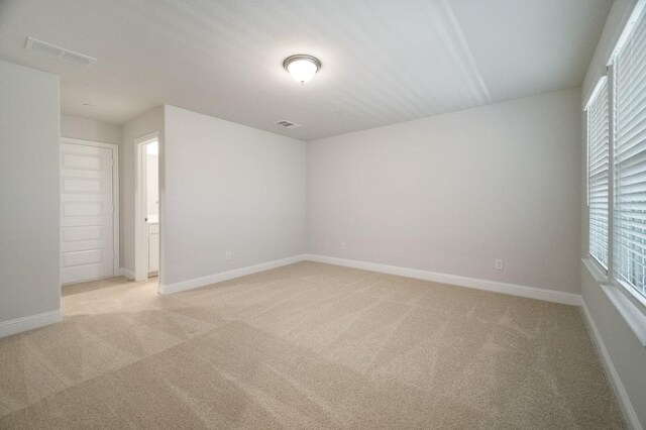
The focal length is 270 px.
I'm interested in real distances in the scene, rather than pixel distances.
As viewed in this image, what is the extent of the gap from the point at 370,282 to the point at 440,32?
3274 millimetres

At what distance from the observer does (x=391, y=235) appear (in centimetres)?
479

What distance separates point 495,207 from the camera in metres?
3.78

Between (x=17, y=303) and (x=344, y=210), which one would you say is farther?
(x=344, y=210)

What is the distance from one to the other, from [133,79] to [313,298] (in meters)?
3.27

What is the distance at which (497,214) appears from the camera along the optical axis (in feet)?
12.3

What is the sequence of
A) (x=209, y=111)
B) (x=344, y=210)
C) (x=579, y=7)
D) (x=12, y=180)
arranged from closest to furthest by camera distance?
(x=579, y=7) → (x=12, y=180) → (x=209, y=111) → (x=344, y=210)

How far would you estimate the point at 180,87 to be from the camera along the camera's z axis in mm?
3166

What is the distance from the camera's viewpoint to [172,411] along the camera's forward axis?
1.60m

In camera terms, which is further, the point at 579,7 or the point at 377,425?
the point at 579,7

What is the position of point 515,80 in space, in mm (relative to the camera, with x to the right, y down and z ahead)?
(2160, -1514, 3049)

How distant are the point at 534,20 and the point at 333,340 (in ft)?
9.98

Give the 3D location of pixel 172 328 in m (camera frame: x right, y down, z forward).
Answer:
(-1.50, 1.13, 2.69)

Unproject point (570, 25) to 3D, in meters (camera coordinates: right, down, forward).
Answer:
(1.94, -1.48, 2.13)

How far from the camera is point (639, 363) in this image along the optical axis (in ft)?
4.58

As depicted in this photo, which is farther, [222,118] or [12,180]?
[222,118]

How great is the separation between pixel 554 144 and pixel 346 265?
3640mm

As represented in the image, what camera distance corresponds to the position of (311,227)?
5.98 m

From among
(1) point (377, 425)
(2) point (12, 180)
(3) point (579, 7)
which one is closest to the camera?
(1) point (377, 425)

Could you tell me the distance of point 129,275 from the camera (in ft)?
15.0

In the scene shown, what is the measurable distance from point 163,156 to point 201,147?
1.91 feet

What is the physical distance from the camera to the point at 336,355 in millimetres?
2199

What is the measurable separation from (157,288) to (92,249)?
1.58 metres
